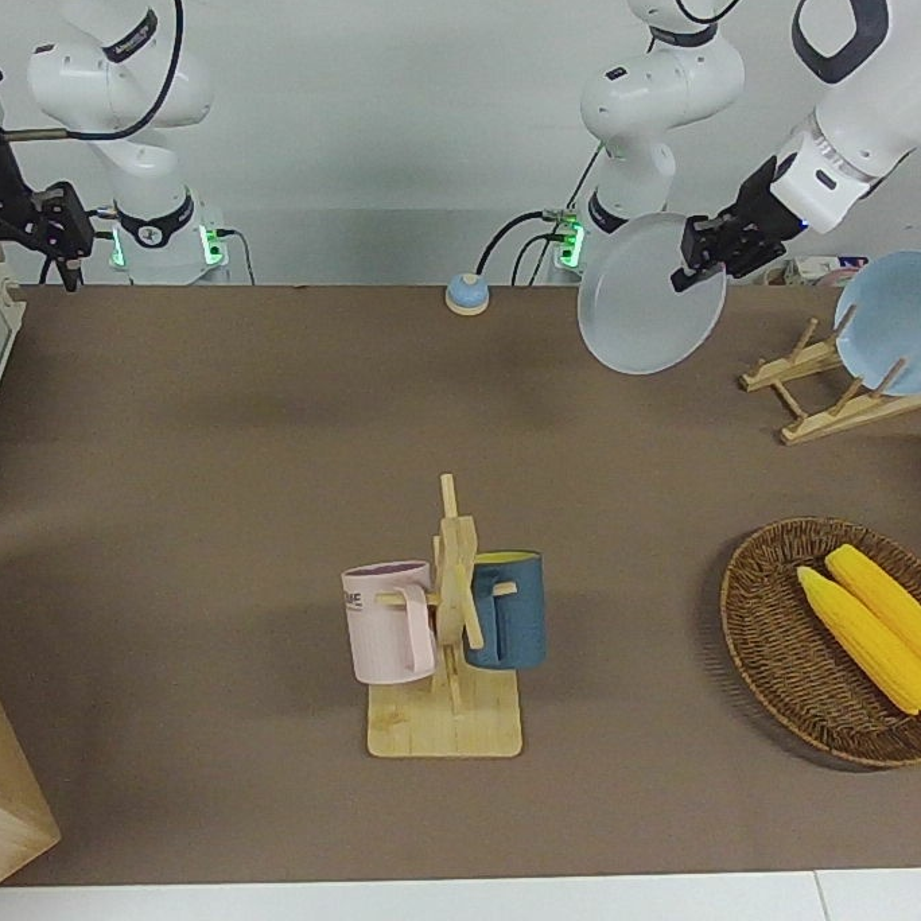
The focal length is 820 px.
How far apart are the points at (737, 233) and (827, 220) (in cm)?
11.7
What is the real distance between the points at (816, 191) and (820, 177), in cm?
1.6
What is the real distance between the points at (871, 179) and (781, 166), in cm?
7.8
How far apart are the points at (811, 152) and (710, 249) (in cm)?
15.4
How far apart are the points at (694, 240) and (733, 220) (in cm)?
4.0
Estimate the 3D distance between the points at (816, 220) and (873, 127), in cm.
8.4
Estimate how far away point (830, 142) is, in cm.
72.1
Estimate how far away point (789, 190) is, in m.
0.72
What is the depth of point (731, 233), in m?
0.83
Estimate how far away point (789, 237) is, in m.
0.81
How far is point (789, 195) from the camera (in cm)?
72.0
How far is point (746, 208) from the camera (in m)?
0.80
